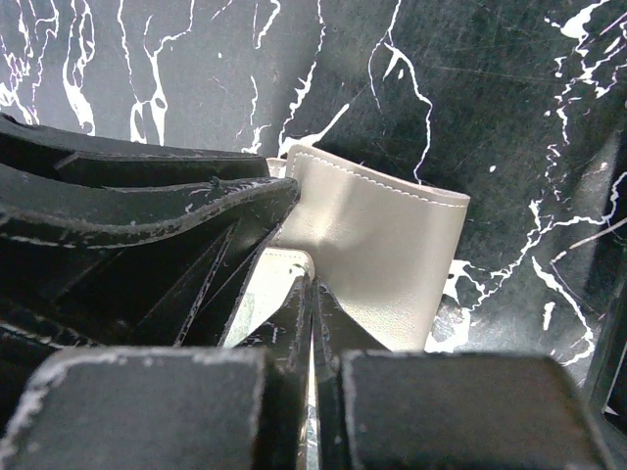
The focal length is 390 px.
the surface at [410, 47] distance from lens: 12.6 cm
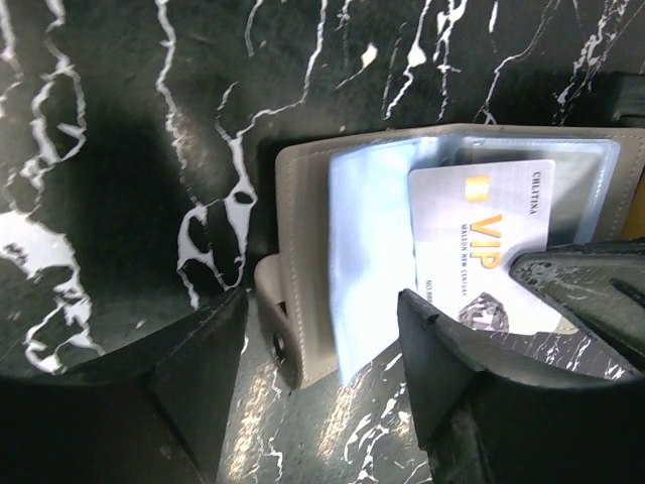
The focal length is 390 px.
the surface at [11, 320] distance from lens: 11.7 cm
